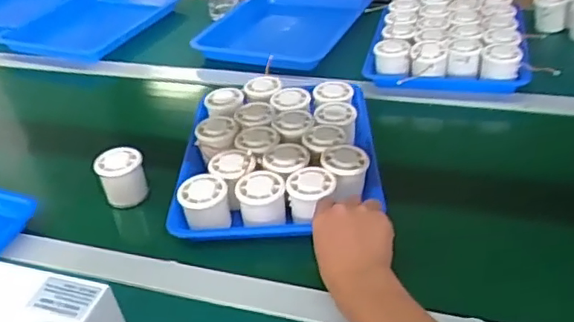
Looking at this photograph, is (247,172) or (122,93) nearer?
(247,172)

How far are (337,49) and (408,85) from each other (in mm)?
183

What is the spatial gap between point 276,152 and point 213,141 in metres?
0.10

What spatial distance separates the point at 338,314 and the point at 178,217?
26.2 centimetres

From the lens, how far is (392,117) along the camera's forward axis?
1.02 m

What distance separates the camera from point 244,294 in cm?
59.7

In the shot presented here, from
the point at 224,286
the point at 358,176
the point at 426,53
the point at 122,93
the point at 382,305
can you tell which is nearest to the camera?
the point at 382,305

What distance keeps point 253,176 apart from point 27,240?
291 millimetres

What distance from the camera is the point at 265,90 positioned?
86.1 cm

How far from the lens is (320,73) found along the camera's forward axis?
3.478ft

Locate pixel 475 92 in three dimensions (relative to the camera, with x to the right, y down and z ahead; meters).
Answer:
(0.295, -0.108, 0.916)

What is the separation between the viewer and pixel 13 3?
143.1 cm

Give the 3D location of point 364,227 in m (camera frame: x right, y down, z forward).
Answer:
(0.076, 0.066, 0.576)

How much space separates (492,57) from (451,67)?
62 millimetres

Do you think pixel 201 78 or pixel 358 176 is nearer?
pixel 358 176

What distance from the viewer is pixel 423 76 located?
3.037 feet

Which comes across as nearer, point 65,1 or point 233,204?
point 233,204

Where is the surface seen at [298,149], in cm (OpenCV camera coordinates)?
(1.4, -1.4, 73.1)

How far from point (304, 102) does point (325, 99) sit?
0.099 ft

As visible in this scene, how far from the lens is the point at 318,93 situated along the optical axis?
84.9 cm

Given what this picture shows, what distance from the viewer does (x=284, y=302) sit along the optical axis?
57.2 centimetres

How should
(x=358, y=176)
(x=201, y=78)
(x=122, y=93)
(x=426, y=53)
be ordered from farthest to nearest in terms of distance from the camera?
(x=122, y=93) → (x=201, y=78) → (x=426, y=53) → (x=358, y=176)

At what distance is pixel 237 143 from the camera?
0.77 m
